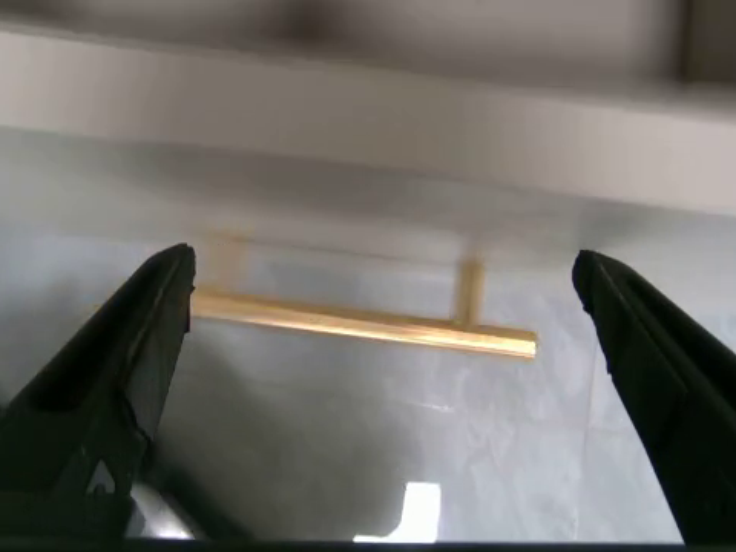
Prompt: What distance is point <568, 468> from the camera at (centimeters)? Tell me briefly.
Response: Around 26.5 centimetres.

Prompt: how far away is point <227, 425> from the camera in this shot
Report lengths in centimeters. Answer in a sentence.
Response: That's 27.5 centimetres.

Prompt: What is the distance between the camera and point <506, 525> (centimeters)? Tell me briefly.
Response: Close to 26.3 centimetres.

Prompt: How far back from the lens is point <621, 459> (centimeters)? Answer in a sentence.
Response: It's roughly 26.3 centimetres from the lens.

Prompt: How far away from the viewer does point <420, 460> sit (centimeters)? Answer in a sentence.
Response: Its depth is about 27.3 centimetres.

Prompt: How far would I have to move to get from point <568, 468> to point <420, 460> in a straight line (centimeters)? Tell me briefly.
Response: Around 7.7 centimetres.

